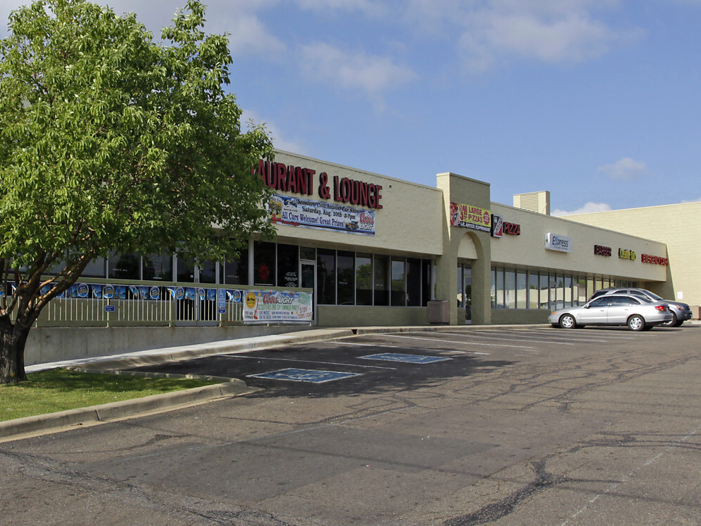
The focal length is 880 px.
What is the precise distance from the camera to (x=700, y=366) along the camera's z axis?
1838 centimetres

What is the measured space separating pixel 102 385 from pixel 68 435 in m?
3.90

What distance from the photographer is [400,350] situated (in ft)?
71.5

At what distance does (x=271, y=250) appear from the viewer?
28566 mm

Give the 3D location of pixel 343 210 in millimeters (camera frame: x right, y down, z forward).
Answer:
(-303, -1797, 30307)

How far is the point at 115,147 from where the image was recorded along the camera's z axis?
12.0 metres

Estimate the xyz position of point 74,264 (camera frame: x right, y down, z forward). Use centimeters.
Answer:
(-481, 3, 1482)

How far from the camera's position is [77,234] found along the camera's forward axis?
13.2 metres

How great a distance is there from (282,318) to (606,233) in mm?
33059

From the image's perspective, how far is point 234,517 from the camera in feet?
21.8

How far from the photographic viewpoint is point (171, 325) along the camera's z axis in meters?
23.2

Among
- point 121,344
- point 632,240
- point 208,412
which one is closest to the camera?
point 208,412

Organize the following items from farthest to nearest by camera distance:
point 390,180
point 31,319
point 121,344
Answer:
point 390,180, point 121,344, point 31,319

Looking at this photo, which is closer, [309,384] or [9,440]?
[9,440]

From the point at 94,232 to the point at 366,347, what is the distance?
1045 cm

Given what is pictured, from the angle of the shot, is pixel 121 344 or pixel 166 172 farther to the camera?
pixel 121 344

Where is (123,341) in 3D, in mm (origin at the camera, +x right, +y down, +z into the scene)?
(-5598, 1938, 21134)

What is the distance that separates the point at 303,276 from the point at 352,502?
2275 cm

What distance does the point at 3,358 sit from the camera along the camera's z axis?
14.4m

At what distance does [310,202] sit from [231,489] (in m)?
21.3

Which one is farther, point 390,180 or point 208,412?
point 390,180

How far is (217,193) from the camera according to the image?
45.7 ft

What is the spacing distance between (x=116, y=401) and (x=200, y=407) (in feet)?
4.13
